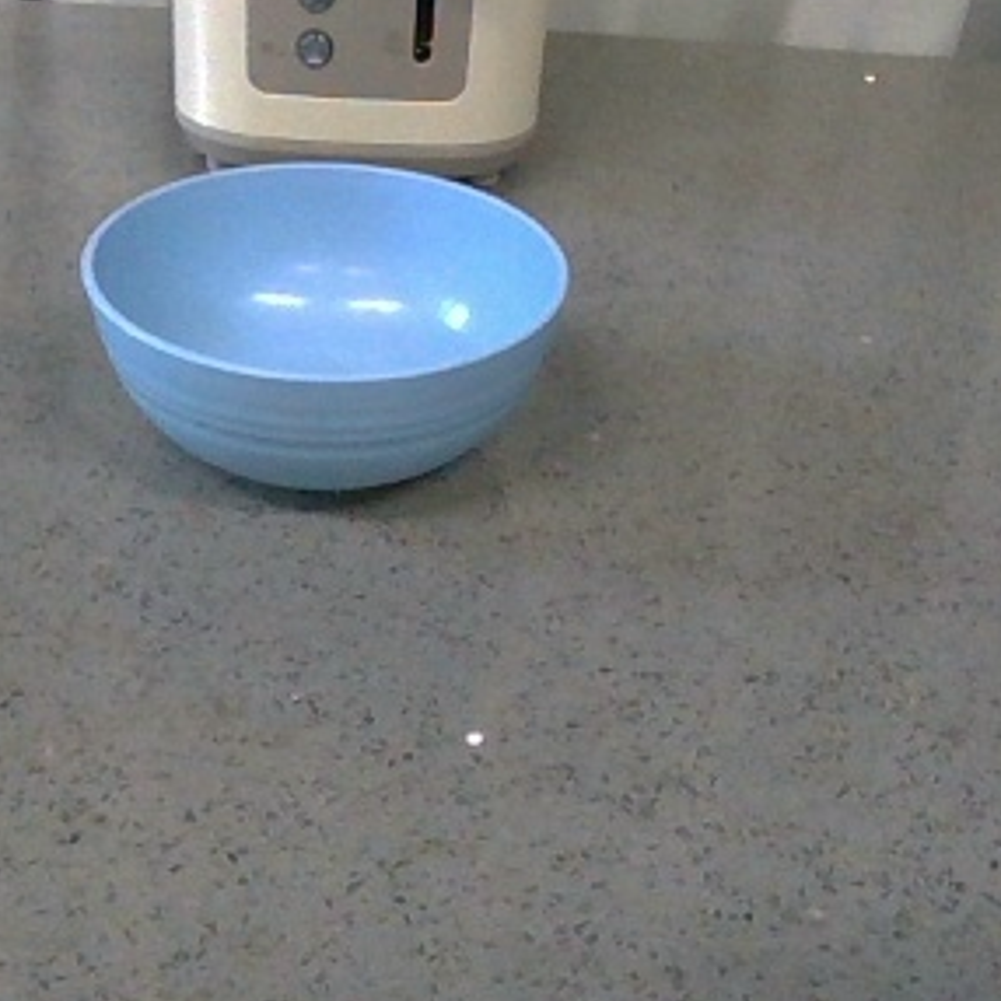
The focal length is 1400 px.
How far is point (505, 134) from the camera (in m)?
0.563
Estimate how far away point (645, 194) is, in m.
0.587
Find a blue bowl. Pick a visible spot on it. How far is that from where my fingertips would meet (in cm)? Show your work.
Where the fingertips would meet: at (482, 750), depth ≈ 10.2 cm
Blue bowl: at (327, 323), depth ≈ 44.9 cm
Forward = object depth - fingertip depth = 44.9 - 10.2 = 34.7 cm
Right of the fingertips ≈ -1.9 cm
Down from the fingertips ≈ -6.4 cm
Total distance = sqrt(forward^2 + right^2 + down^2) = sqrt(34.7^2 + (-1.9)^2 + (-6.4)^2) = 35.3 cm
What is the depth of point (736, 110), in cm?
69.2
